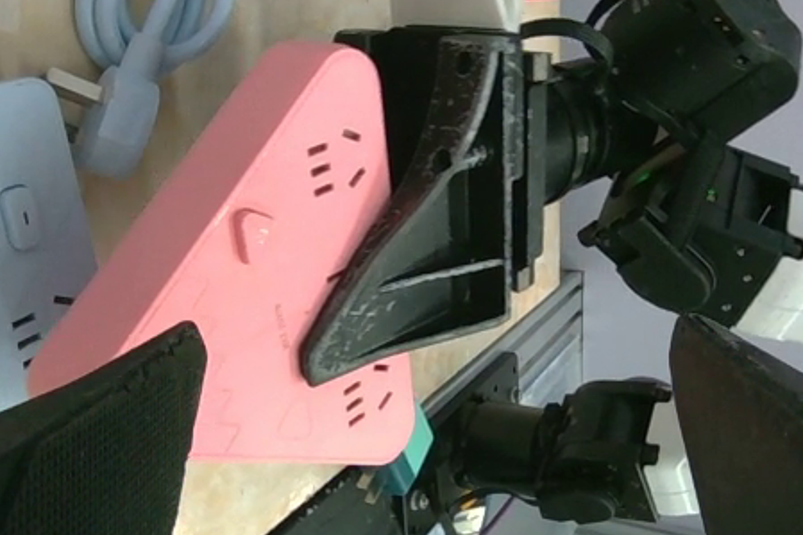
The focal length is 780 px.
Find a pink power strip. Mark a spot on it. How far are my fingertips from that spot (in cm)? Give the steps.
Where the fingertips would meet: pixel (442, 335), depth ~ 14.9 cm
Pink power strip: pixel (236, 247), depth ~ 21.1 cm
Ahead = object depth - fingertip depth = 21.1 - 14.9 = 6.2 cm
Right of the fingertips ~ -5.6 cm
Down from the fingertips ~ -1.6 cm
Straight-line distance = sqrt(ahead**2 + right**2 + down**2) = sqrt(6.2**2 + (-5.6)**2 + (-1.6)**2) = 8.5 cm
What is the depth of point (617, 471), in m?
0.48
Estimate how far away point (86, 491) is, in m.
0.10
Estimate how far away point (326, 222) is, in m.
0.23
